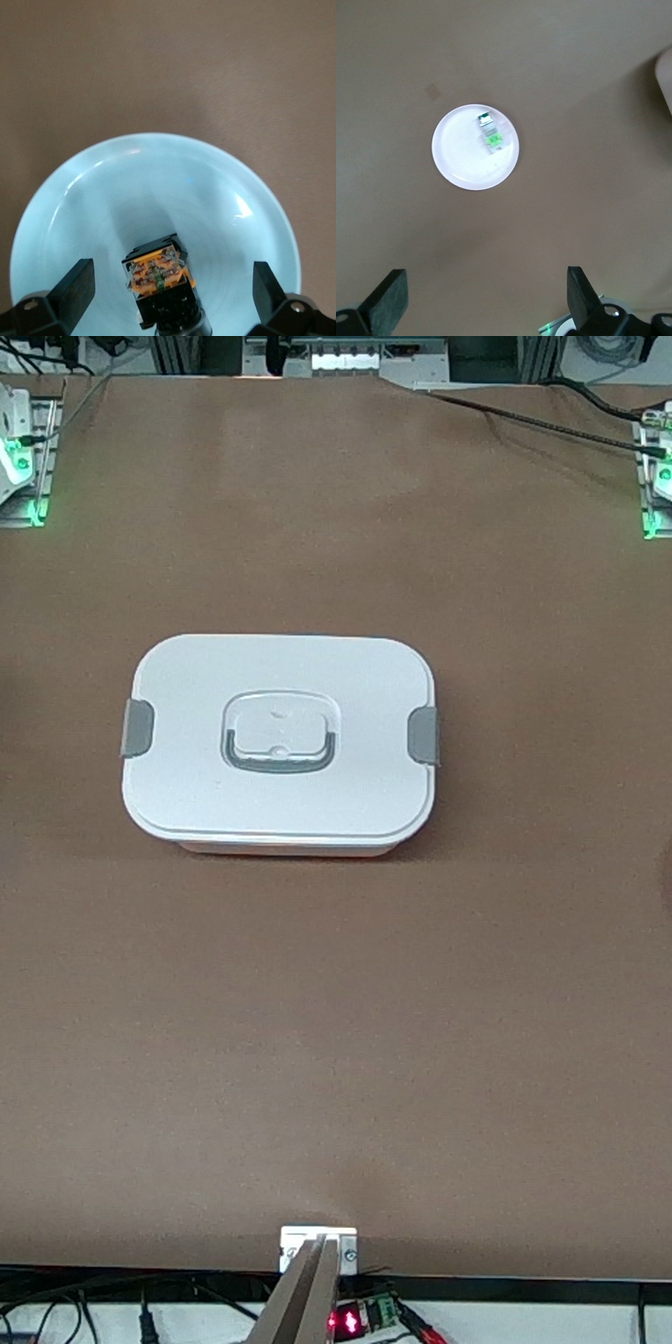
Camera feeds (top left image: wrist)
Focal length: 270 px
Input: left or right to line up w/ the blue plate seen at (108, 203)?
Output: From what I can see, left.
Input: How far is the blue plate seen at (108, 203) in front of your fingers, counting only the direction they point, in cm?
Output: Approx. 2.4 cm.
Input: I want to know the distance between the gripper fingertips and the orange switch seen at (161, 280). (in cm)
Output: Looks like 1.4 cm.
